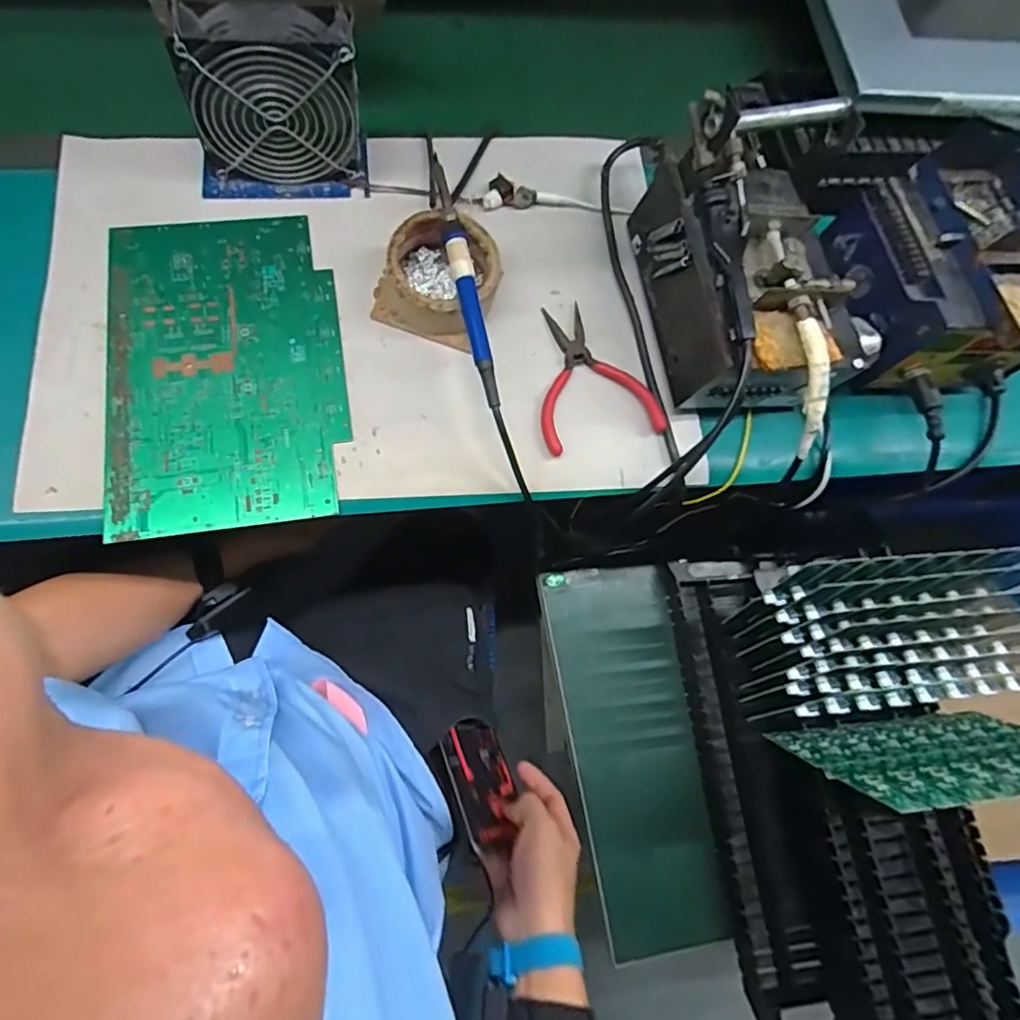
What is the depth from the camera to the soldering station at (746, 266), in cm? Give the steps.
Edges: (706, 91), (790, 405)
Real span across the line of sight ≈ 23.7 cm
Apparent span = √((790 - 706)² + (405 - 91)²) = 325 px
Focal length ≈ 580 px
Distance = focal length × real span / apparent span = 580 × 23.7 / 325 = 42.3 cm
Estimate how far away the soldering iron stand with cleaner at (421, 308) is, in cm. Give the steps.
Edges: (468, 217), (425, 339)
Real span across the line of sight ≈ 10.0 cm
Apparent span = √((468 - 425)² + (339 - 217)²) = 129 px
Distance = focal length × real span / apparent span = 580 × 10.0 / 129 = 45.0 cm
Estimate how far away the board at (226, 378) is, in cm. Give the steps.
Edges: (226, 221), (226, 529)
Real span across the line of sight ≈ 23.1 cm
Apparent span = 529 - 221 = 308 px
Distance = focal length × real span / apparent span = 580 × 23.1 / 308 = 43.5 cm
